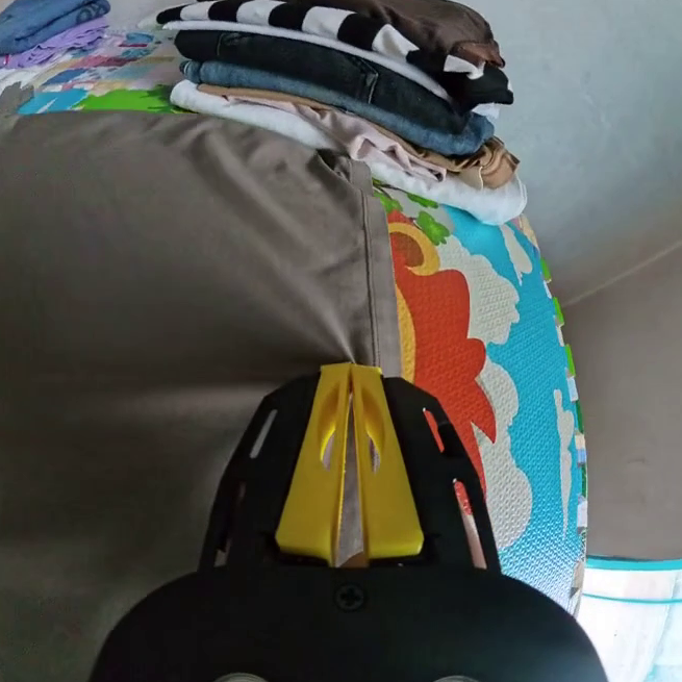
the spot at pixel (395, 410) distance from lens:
9 cm
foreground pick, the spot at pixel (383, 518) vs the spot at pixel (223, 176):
the spot at pixel (383, 518)
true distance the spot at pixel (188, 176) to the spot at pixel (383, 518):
26 cm
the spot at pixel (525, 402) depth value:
24 cm
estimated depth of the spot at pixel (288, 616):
4 cm
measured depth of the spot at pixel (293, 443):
8 cm
